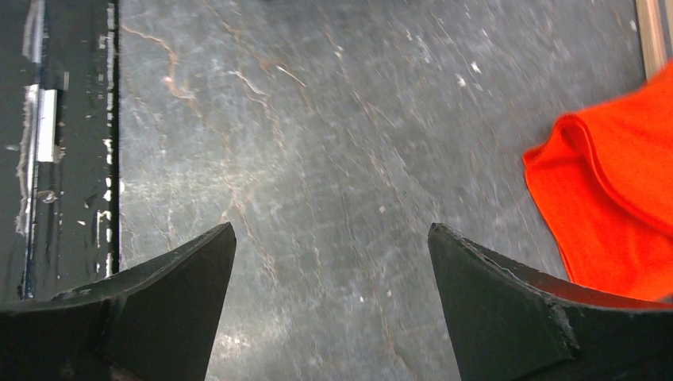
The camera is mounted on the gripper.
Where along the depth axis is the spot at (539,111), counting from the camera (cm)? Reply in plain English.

Looking through the camera, the spot at (539,111) is about 34.7 centimetres away.

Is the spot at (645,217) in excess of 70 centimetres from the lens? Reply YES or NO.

NO

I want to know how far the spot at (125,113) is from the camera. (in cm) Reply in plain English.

The distance between the lens and the spot at (125,113) is 31.0 centimetres.

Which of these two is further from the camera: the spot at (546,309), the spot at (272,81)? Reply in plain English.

Comparing how far the spot at (546,309) and the spot at (272,81) are from the camera, the farther is the spot at (272,81).

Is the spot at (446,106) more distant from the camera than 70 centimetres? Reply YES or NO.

NO

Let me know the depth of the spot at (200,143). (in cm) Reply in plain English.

From the look of it, the spot at (200,143) is 30.9 centimetres from the camera.

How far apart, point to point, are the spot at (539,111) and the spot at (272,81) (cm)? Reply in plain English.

The distance of the spot at (539,111) from the spot at (272,81) is about 27.0 centimetres.

